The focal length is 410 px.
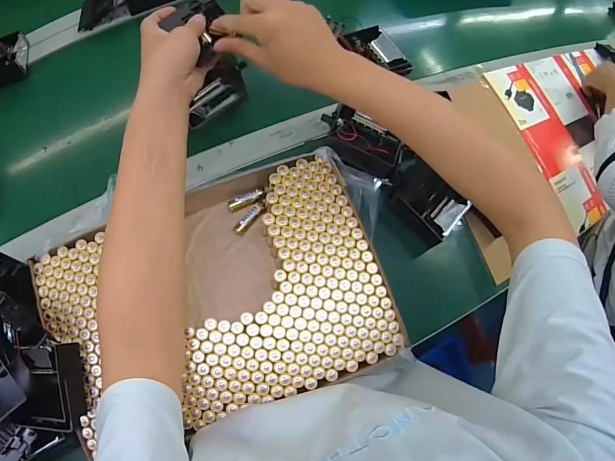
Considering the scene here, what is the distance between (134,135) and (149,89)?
0.050m

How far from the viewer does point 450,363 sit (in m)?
1.062

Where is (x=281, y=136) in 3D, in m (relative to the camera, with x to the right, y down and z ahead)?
(-0.033, -0.128, 0.546)

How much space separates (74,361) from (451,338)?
944mm

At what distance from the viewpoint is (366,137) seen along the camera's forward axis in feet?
1.660

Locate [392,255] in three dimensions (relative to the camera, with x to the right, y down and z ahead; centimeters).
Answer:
(11.2, 3.1, 53.1)

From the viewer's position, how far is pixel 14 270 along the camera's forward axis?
368 mm

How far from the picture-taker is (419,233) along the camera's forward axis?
53.4cm

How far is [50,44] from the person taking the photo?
55.5 cm

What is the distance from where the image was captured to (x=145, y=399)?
270 mm

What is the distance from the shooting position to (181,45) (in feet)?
1.234

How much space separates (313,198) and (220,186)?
0.116 meters

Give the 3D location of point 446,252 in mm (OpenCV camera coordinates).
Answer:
(192, 27, 538)

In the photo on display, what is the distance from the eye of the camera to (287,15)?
14.01 inches

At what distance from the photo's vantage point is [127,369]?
0.302 metres
